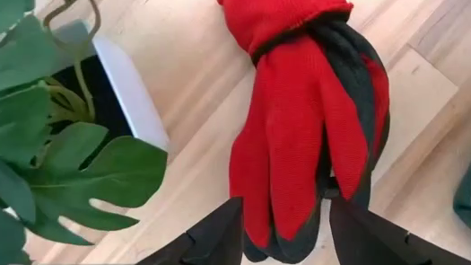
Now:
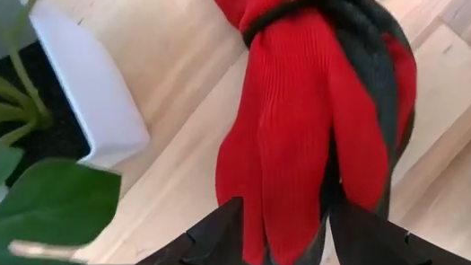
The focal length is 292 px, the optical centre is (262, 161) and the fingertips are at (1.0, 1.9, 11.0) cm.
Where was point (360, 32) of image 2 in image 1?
[344, 54]
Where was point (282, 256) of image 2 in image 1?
[286, 228]
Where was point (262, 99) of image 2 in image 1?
[268, 106]
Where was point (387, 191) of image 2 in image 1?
[368, 174]
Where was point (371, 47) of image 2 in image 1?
[353, 65]
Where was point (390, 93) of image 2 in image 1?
[369, 101]
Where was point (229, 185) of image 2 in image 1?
[239, 178]
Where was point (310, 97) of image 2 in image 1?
[307, 102]
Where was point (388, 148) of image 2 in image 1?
[368, 144]
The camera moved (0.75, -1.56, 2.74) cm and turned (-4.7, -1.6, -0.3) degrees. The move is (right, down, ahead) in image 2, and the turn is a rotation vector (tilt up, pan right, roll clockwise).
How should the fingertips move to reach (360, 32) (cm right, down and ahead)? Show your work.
In image 1: (344, 54)
Lens distortion: small
With the camera's turn undone = (344, 54) rotated by (4.7, 1.6, 0.3) degrees = (357, 25)
Disparity in y = 25 − 32 = -7 px, too small to triangulate
Depth ≈ 10.7 cm
Right of the camera = (x − centre x) × depth / focal length = (360 − 262) × 10.7 / 292 = 3.6 cm
Down from the camera = (y − centre y) × depth / focal length = (32 − 161) × 10.7 / 292 = -4.7 cm
Offset = (right, down, depth) − fingertips = (3.6, -4.7, 10.7) − (1.0, 1.9, 11.0) = (2.6, -6.6, -0.3) cm
Between the fingers? no
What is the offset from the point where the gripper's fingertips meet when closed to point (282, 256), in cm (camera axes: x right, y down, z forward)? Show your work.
In image 1: (286, 228)
Lens distortion: small
With the camera's turn undone = (286, 228) rotated by (4.7, 1.6, 0.3) degrees = (294, 203)
Disparity in y = 203 − 256 = -53 px
Pixels from centre = 203 − 161 = 42 px
Depth = (focal length × move down − pixels from centre × move ahead) / disparity = (292 × (-1.56) − 42 × 2.74) / (-53) = (-455.52 − 115.08) / (-53) = -570.6 / (-53) = 10.8 cm
Right of the camera = (x − centre x) × depth / focal length = (282 − 262) × 10.8 / 292 = 0.7 cm
Down from the camera = (y − centre y) × depth / focal length = (256 − 161) × 10.8 / 292 = 3.5 cm
Offset = (right, down, depth) − fingertips = (0.7, 3.5, 10.8) − (1.0, 1.9, 11.0) = (-0.3, 1.6, -0.2) cm
Between the fingers? maybe
